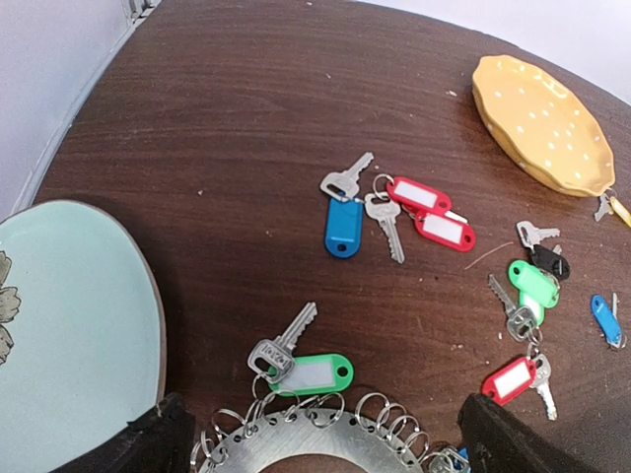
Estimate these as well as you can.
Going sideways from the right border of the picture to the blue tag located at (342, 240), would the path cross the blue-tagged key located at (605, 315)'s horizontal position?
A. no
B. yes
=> B
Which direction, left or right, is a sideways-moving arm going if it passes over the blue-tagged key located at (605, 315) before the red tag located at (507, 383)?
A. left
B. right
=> A
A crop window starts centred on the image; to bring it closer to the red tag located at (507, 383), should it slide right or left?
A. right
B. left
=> A
